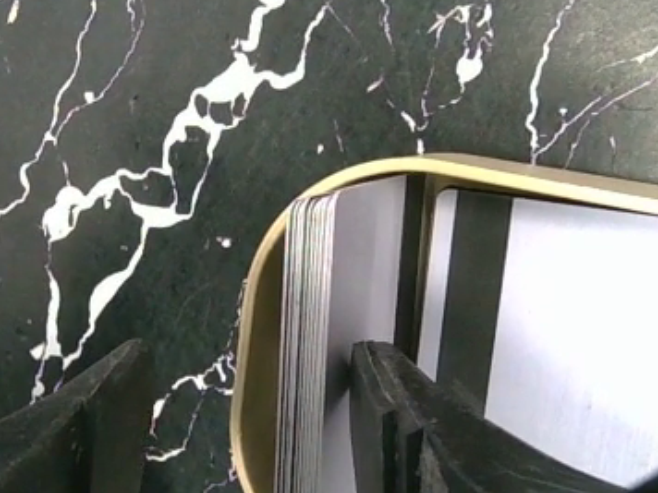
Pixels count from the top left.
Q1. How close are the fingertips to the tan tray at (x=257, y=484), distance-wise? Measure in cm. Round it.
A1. 4

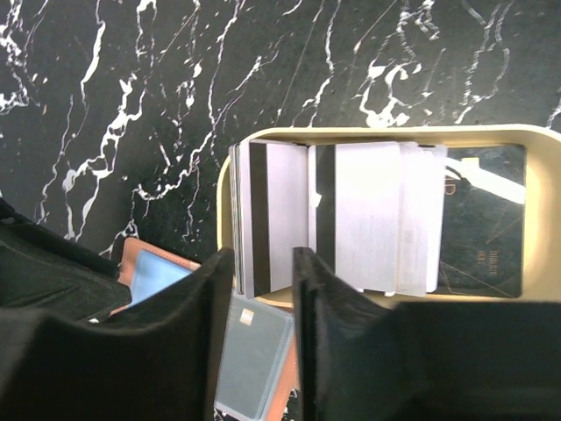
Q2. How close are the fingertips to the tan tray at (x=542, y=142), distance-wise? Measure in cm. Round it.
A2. 15

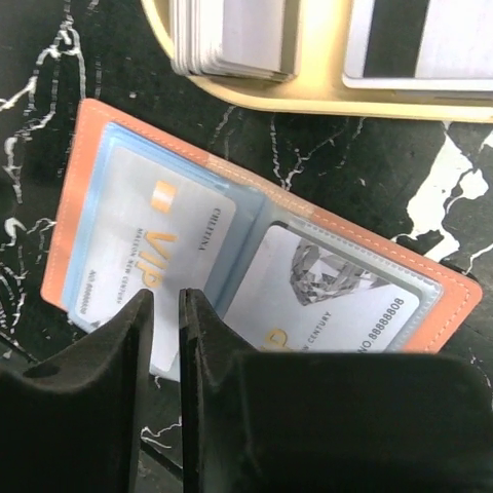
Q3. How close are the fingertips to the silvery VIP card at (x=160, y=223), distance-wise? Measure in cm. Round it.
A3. 3

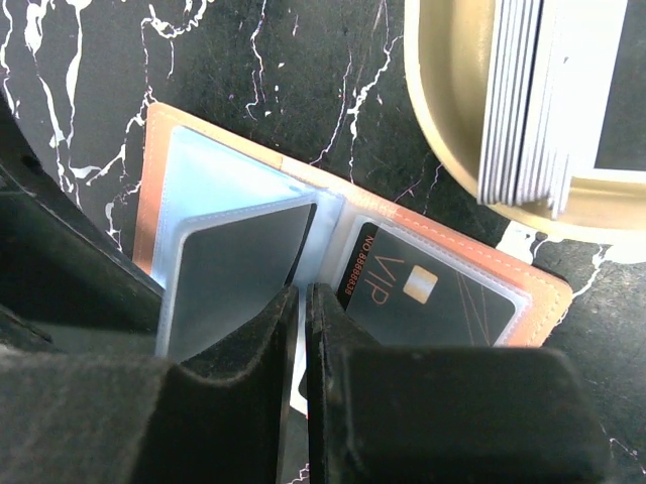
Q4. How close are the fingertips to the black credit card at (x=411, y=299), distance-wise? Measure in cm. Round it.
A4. 4

